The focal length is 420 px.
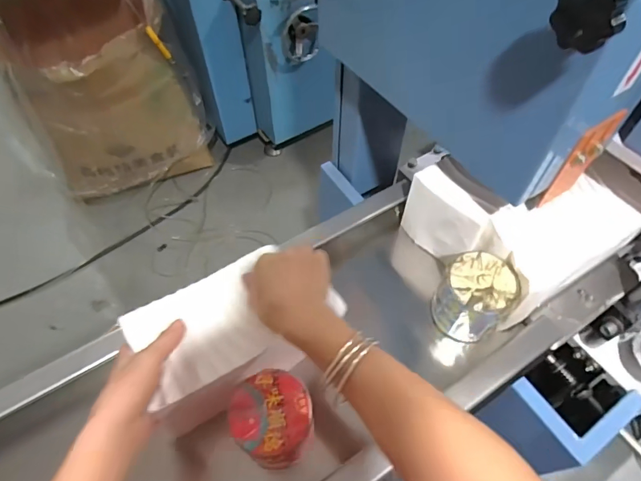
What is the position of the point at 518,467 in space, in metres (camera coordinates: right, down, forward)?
(0.133, 0.153, 0.283)

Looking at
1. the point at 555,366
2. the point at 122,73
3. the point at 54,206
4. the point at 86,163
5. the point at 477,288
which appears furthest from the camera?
the point at 54,206

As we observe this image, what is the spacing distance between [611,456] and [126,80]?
182.9 centimetres

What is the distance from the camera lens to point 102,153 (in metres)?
1.550

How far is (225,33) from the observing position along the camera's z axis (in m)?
1.462

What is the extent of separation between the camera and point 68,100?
1.331m

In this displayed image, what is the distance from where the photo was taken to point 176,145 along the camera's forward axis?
1682mm

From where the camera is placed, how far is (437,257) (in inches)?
24.75

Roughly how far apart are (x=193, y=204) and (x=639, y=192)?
1.543 metres

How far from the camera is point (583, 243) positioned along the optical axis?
0.511 metres

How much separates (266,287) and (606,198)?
452 mm

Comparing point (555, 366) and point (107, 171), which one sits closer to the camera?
point (555, 366)

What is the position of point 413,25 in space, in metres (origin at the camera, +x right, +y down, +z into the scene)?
(0.148, -0.341, 0.667)

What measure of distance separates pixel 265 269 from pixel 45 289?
151.4cm

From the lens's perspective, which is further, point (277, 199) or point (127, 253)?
point (277, 199)

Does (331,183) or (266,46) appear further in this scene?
(266,46)

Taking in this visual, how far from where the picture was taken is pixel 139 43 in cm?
134.5

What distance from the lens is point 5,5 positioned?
153.8cm

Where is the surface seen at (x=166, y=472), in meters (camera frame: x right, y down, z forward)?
(-0.191, 0.288, 0.523)

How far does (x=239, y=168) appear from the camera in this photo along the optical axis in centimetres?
184.6

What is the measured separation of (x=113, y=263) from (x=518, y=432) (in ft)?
4.891

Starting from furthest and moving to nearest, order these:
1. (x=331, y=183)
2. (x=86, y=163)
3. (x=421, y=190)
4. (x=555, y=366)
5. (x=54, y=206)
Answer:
(x=54, y=206)
(x=86, y=163)
(x=331, y=183)
(x=555, y=366)
(x=421, y=190)

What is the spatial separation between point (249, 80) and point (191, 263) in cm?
76.3
